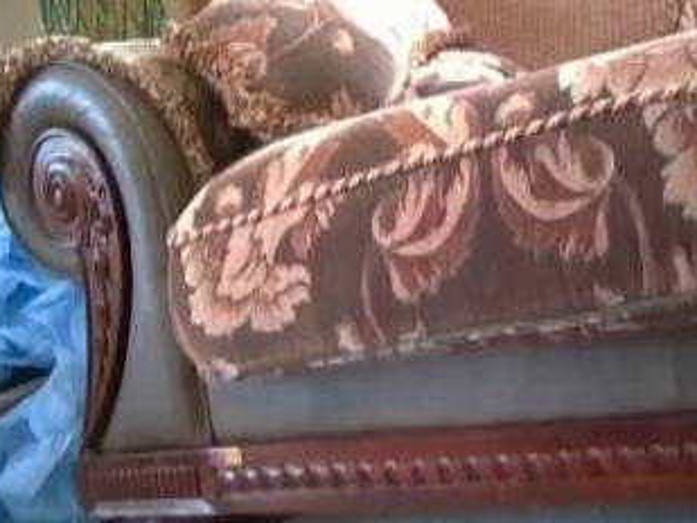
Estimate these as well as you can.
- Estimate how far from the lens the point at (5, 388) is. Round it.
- 64 inches
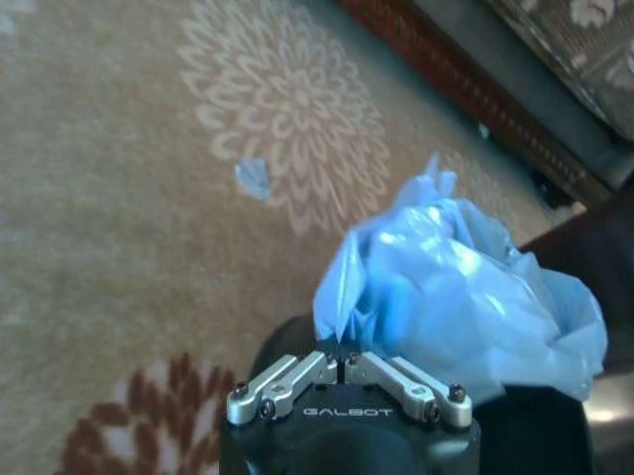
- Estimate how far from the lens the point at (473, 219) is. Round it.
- 11 inches
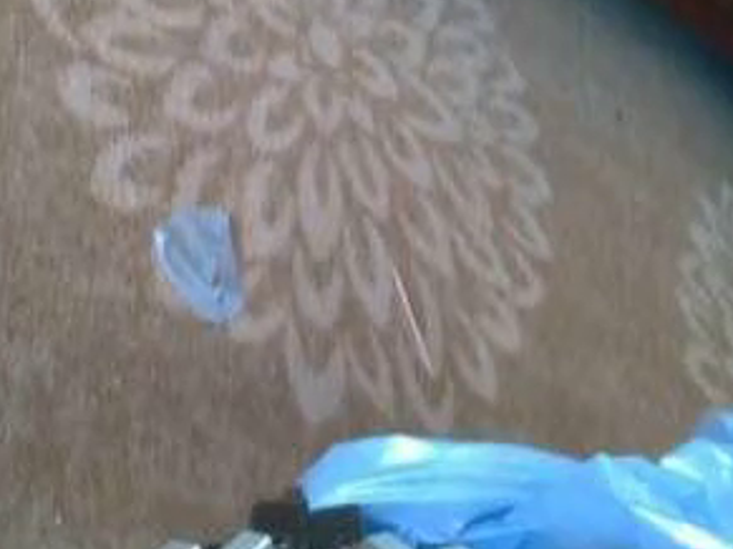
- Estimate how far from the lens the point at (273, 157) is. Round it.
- 21 inches
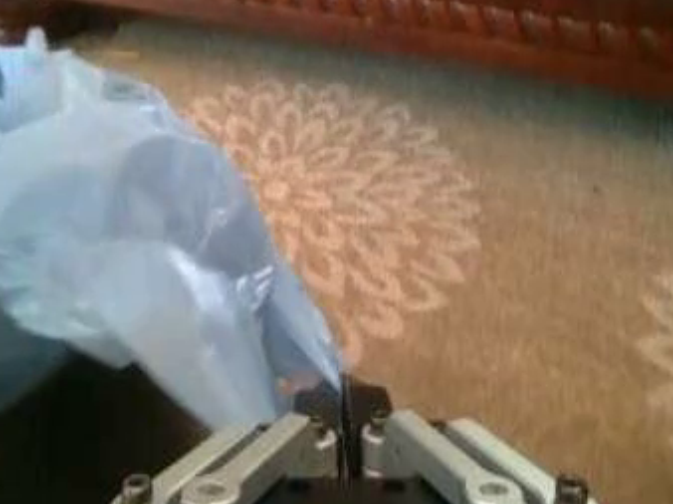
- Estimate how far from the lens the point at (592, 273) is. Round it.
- 26 inches
